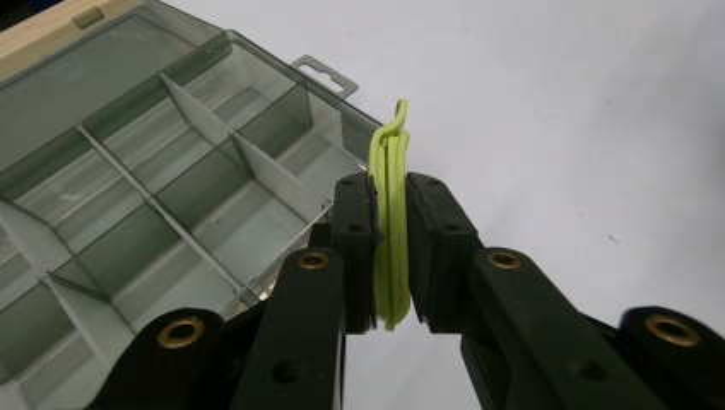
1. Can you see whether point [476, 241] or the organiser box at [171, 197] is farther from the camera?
The organiser box at [171, 197].
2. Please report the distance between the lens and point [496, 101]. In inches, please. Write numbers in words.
Nine inches.
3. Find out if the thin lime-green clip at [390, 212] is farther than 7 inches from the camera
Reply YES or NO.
NO.
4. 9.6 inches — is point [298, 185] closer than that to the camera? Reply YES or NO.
YES.
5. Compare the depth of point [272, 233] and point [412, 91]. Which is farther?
Point [412, 91].
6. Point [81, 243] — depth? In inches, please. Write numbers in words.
Eight inches.
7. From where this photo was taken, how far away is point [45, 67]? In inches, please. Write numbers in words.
Ten inches.
